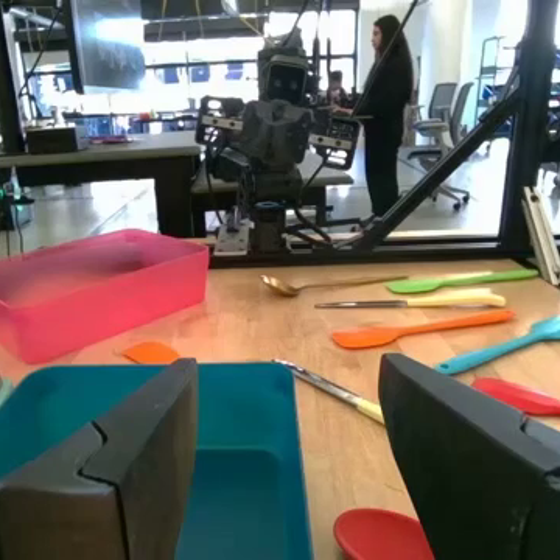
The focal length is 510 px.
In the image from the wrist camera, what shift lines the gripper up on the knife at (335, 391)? Right 73 millimeters and down 179 millimeters
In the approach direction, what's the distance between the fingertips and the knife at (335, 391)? Roughly 281 millimeters
